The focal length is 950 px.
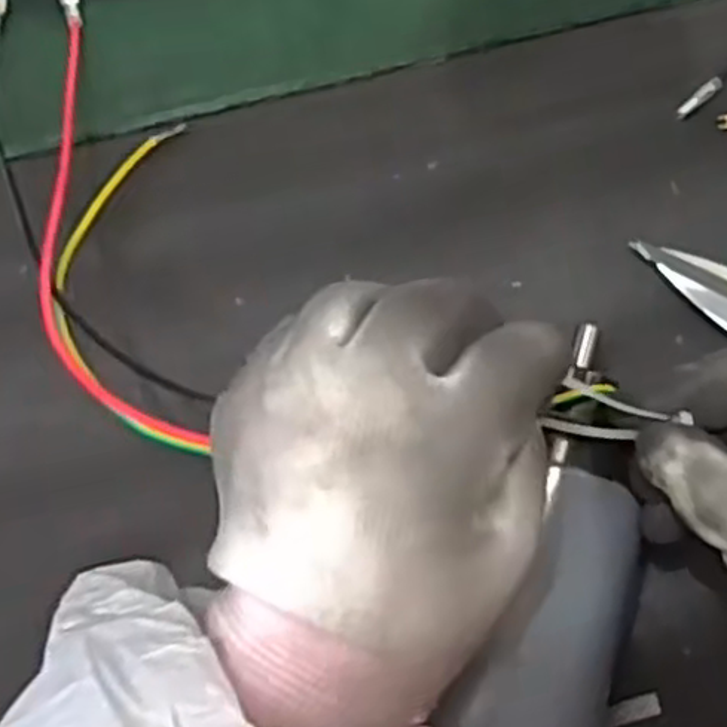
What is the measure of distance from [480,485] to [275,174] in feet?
0.776

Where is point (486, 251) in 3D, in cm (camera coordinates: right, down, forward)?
(5.2, -4.7, 39.1)

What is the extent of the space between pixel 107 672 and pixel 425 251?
0.680ft

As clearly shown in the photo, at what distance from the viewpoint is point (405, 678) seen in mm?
240

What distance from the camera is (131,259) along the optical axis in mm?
419

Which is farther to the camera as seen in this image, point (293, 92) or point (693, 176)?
point (293, 92)

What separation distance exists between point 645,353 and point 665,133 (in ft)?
0.321

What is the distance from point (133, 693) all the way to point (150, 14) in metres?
0.321

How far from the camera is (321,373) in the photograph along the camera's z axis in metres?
0.236

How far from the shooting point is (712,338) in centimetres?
36.3

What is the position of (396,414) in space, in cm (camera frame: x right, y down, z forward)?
(0.8, 1.1, 22.3)

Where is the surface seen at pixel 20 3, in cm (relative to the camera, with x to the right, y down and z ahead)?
(-15.7, -17.0, 46.2)

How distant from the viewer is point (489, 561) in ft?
0.786

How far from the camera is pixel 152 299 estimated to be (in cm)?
41.3

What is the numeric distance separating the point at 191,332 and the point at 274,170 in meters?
0.078

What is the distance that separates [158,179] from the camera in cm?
42.6

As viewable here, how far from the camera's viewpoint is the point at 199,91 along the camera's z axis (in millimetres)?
434

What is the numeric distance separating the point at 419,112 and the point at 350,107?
0.105ft

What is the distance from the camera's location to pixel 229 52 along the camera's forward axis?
437 mm
